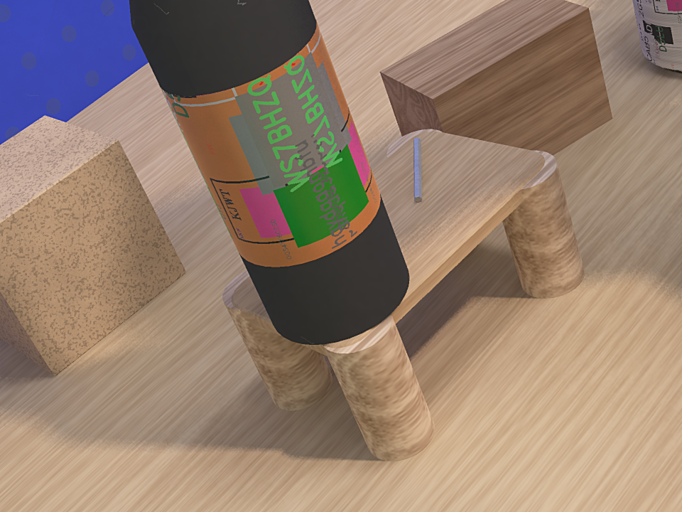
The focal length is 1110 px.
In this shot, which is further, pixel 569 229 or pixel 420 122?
pixel 420 122

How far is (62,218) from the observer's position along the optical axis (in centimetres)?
57.0

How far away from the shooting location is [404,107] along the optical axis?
59.2 cm

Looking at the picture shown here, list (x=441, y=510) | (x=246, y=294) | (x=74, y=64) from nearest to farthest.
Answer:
(x=441, y=510)
(x=246, y=294)
(x=74, y=64)

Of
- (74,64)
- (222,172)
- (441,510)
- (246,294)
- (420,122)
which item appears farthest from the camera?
(74,64)

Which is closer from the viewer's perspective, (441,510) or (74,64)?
(441,510)

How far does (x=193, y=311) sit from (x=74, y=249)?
70 millimetres

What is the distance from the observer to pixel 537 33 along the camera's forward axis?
0.57m

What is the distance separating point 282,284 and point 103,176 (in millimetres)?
196

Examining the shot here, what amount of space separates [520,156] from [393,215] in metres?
0.06

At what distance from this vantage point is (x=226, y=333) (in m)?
0.57

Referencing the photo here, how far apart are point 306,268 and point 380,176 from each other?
12.0cm

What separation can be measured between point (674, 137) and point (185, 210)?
0.29 meters

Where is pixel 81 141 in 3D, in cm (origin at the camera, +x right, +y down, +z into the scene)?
(-13.8, -6.1, 59.2)

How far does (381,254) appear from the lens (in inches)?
16.76

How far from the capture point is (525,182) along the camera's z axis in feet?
1.57

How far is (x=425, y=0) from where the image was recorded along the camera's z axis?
82.1 centimetres

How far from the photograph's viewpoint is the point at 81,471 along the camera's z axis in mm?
522

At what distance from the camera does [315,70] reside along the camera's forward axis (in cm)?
38.3

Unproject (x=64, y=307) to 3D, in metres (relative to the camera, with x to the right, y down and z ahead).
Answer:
(-0.145, 0.027, 0.583)

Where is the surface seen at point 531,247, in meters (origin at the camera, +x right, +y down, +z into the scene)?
(0.085, -0.004, 0.495)

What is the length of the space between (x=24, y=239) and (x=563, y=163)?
0.28m
